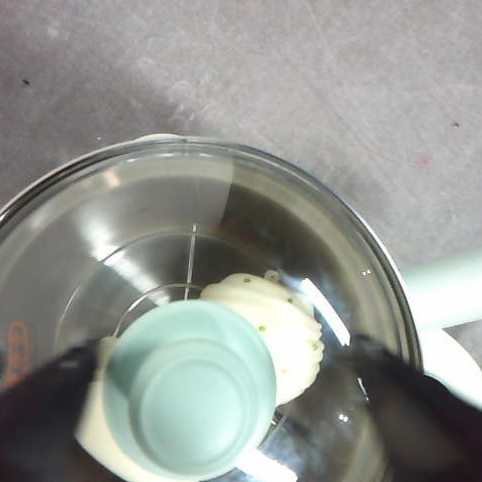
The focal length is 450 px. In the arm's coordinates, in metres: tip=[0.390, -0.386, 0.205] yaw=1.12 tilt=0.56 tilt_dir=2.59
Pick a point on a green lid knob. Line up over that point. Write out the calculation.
Green lid knob: pixel (190, 386)
Spot straight below the gripper: (230, 351)
Error right in the picture ≈ -0.010 m
Error up in the picture ≈ -0.007 m
Picture right, in the arm's axes = (cos(yaw), sin(yaw)) = (cos(1.12), sin(1.12)) = (0.436, 0.900)
Picture up, in the arm's axes = (-sin(yaw), cos(yaw)) = (-0.900, 0.436)
Move = error right · picture right + error up · picture up = -0.010 · (0.436, 0.900) + (-0.007) · (-0.900, 0.436) = (0.002, -0.012) m
Target = tip + move = (0.390, -0.386) + (0.002, -0.012) = (0.392, -0.398) m
Distance to move = √(0.002² + (-0.012)²) = 0.012 m
Lined up to begin with (within 0.02 m)? 0.012 < 0.02, so yes
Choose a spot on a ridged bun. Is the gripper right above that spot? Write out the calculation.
Ridged bun: pixel (284, 325)
Spot straight below the gripper: (230, 351)
Error right in the picture ≈ 0.023 m
Error up in the picture ≈ 0.008 m
Picture right, in the arm's axes = (cos(yaw), sin(yaw)) = (cos(1.12), sin(1.12)) = (0.436, 0.900)
Picture up, in the arm's axes = (-sin(yaw), cos(yaw)) = (-0.900, 0.436)
Move = error right · picture right + error up · picture up = 0.023 · (0.436, 0.900) + 0.008 · (-0.900, 0.436) = (0.003, 0.024) m
Target = tip + move = (0.390, -0.386) + (0.003, 0.024) = (0.393, -0.362) m
Distance to move = √(0.003² + 0.024²) = 0.024 m
Lined up (within 0.02 m)? 0.024 ≥ 0.02, so no
